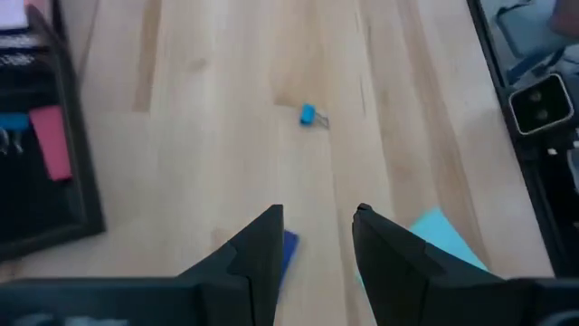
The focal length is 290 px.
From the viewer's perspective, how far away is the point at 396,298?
0.071 m

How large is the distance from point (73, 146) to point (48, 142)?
0.016 metres

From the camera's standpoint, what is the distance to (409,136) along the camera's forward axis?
25.9cm

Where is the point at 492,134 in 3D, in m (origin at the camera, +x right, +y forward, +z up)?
(0.198, 0.287, 0.031)

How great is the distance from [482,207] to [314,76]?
188 mm

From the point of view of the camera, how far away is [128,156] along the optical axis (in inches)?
7.75

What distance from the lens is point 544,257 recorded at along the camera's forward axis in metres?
0.254

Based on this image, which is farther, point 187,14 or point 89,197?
point 187,14

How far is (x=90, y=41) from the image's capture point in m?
0.215

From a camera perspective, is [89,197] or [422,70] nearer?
[89,197]

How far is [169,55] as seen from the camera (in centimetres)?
22.7

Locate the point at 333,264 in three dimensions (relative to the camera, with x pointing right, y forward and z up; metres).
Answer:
(0.029, 0.206, -0.070)

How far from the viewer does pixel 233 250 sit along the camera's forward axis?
69mm

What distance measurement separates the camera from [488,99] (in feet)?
0.983

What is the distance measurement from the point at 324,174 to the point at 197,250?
0.105 metres

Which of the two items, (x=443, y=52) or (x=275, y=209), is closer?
(x=275, y=209)

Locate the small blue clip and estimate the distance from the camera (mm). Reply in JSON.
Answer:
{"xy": [308, 114], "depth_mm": 235}

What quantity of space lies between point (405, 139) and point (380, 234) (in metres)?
0.197
